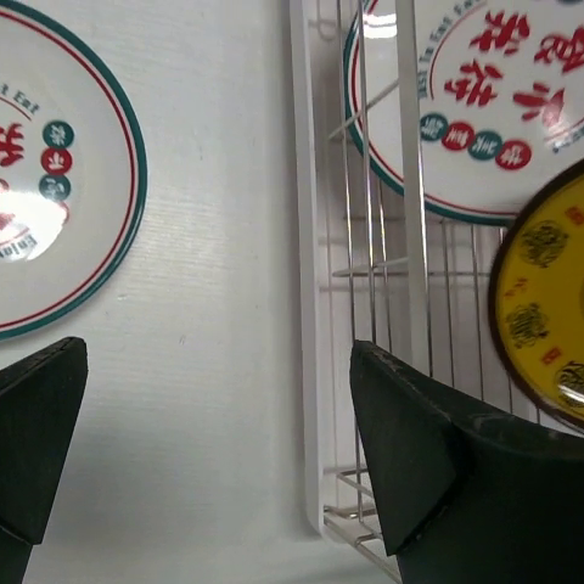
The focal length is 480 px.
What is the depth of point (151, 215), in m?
0.32
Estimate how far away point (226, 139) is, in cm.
33.9
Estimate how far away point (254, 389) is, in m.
0.34
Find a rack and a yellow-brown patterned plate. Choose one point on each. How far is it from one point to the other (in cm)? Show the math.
Rack: at (394, 274), depth ≈ 36.8 cm
Yellow-brown patterned plate: at (560, 298), depth ≈ 23.7 cm
Offset across the image ≈ 4.3 cm
Depth offset = 36.8 - 23.7 = 13.1 cm
Straight-line distance = sqrt(offset across the image^2 + depth offset^2) = sqrt(4.3^2 + 13.1^2) = 13.8 cm
